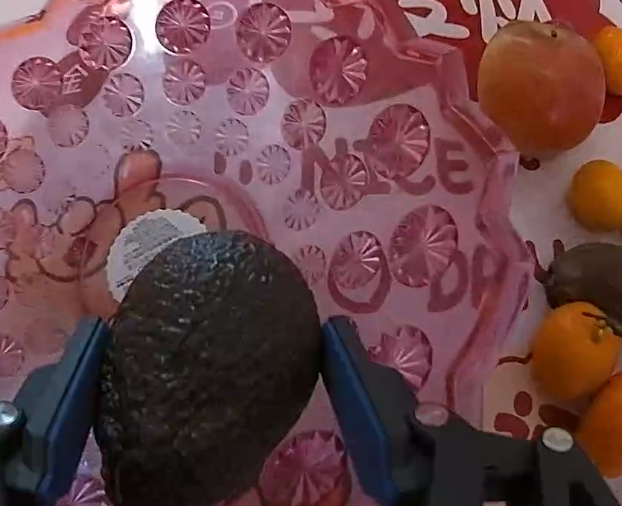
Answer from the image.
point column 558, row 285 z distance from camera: 17.9 cm
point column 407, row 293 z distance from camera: 15.2 cm
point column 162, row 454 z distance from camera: 8.6 cm
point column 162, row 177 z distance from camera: 21.9 cm
